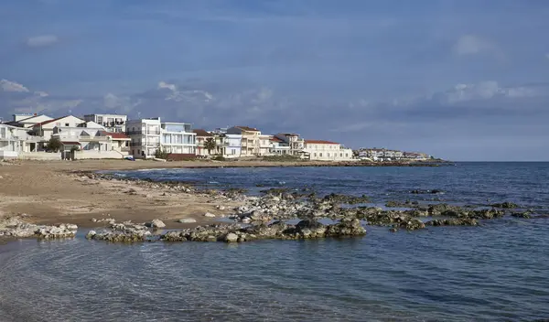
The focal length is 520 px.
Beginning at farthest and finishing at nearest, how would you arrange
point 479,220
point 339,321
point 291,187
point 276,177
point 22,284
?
point 276,177
point 291,187
point 479,220
point 22,284
point 339,321

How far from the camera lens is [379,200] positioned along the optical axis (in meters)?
38.1

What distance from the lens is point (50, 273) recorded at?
43.5ft

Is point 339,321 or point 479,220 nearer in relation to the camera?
point 339,321

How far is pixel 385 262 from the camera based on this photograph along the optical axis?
1599 centimetres

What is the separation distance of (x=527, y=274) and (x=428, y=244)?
4.94 m

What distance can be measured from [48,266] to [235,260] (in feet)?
16.9

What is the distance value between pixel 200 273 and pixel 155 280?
4.29 ft

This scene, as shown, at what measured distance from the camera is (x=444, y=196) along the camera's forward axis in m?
43.3

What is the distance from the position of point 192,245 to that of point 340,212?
12.4 m

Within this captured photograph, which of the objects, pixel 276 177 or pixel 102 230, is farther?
pixel 276 177

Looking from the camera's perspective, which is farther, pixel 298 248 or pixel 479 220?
pixel 479 220

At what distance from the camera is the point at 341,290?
1260 cm

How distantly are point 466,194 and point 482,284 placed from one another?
1335 inches

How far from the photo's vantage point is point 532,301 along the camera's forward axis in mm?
12078

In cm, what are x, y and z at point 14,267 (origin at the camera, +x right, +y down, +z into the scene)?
(-688, 282, 1369)

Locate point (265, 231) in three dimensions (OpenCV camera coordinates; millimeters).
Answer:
(-328, 2678, 19562)

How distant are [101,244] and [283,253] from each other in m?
6.03

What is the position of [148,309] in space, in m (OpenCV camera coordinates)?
(-2.61, 3.09, 10.77)

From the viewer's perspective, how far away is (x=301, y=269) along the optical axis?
14656 mm

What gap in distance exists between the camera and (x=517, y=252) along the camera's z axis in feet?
59.6

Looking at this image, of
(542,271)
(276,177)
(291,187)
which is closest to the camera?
(542,271)

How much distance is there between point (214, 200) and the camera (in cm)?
3288
